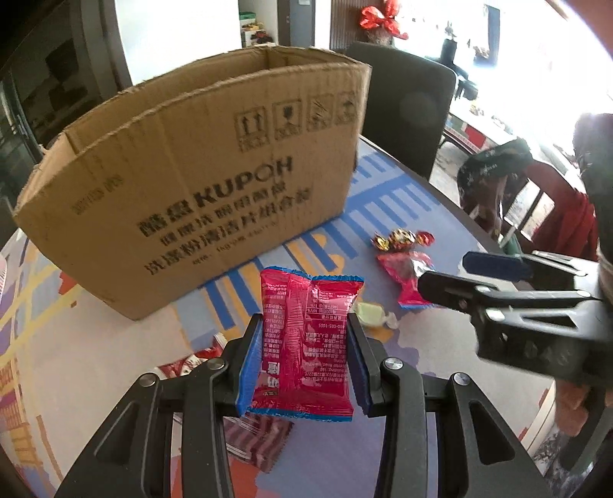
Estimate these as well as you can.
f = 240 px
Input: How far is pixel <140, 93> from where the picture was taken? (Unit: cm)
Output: 14 cm
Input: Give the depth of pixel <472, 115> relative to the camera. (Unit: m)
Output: 1.34 m
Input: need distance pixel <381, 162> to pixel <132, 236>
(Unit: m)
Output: 0.30 m
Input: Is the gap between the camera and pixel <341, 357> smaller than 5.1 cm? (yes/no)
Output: No
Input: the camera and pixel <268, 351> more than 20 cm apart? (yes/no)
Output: No
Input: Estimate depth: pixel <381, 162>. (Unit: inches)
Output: 11 in
